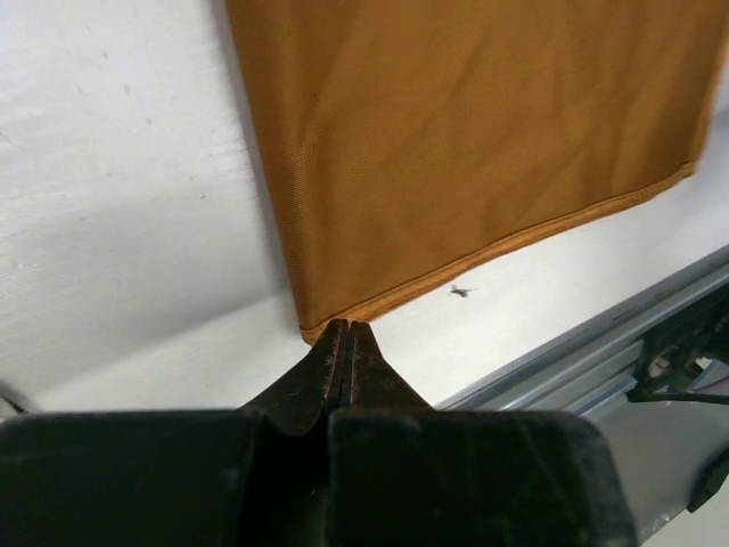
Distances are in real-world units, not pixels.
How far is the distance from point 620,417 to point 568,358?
14.8 cm

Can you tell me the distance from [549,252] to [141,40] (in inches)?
8.05

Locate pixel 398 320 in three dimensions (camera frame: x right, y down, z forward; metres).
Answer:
(0.014, 0.019, 0.205)

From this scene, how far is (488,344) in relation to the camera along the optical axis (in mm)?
249

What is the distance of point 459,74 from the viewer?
15.7cm

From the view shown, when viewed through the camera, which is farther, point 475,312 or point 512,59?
point 475,312

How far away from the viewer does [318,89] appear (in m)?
0.135

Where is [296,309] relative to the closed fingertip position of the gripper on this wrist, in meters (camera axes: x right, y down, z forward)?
(-0.021, -0.005, 0.021)

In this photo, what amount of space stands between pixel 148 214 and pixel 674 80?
244 millimetres

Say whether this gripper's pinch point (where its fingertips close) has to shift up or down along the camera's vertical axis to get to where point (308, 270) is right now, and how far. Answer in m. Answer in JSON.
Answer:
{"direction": "up", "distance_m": 0.020}

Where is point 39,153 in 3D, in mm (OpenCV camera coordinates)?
(-84, -32, 112)

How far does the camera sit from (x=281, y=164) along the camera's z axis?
0.141m

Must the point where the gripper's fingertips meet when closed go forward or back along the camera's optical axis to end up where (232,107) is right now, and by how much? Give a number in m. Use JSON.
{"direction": "back", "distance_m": 0.020}

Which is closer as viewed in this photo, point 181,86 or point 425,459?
point 425,459

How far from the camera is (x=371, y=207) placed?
0.166 meters

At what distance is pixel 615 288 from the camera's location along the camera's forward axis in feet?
0.953

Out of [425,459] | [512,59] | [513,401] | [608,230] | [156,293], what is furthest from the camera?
[513,401]

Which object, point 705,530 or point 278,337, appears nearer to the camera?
point 278,337

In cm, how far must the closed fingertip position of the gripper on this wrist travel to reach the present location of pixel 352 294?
3.1

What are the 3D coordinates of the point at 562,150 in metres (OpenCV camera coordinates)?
(0.089, -0.059, 0.202)

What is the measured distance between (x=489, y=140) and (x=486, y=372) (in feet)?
0.459

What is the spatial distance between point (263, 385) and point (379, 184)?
0.094 metres

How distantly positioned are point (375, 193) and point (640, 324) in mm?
276

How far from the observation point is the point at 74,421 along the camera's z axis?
3.4 centimetres

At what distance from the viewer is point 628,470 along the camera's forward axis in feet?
1.580

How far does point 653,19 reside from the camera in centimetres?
19.1

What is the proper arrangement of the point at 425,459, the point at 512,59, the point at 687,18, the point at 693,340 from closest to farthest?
the point at 425,459
the point at 512,59
the point at 687,18
the point at 693,340
